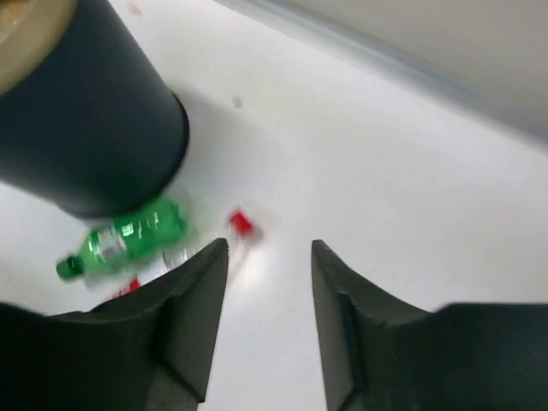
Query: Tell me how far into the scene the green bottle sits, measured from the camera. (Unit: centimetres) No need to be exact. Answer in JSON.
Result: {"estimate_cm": 39}
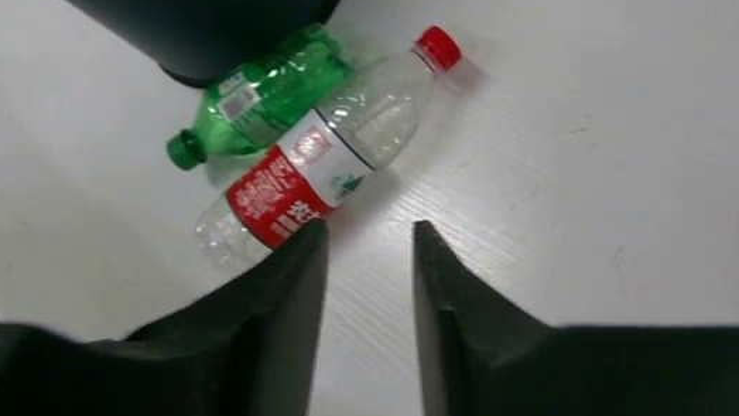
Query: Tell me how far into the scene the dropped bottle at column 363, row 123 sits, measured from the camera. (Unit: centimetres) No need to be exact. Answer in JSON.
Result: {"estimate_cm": 38}
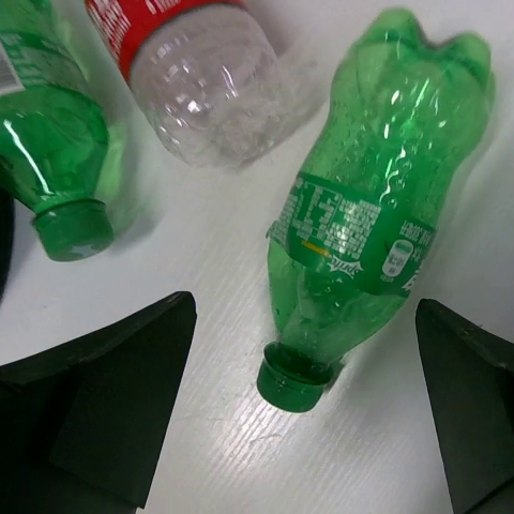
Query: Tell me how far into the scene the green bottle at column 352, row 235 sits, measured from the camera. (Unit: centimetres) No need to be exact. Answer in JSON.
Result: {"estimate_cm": 14}
